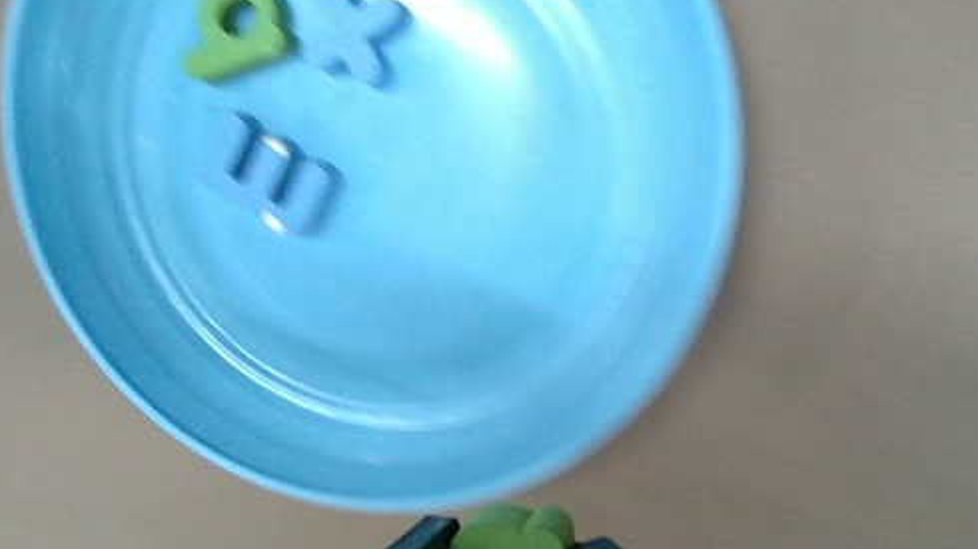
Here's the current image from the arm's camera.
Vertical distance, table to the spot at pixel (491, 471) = 2 centimetres
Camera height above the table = 22 centimetres
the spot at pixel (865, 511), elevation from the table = 0 centimetres
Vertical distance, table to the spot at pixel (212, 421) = 2 centimetres
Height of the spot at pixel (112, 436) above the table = 0 centimetres
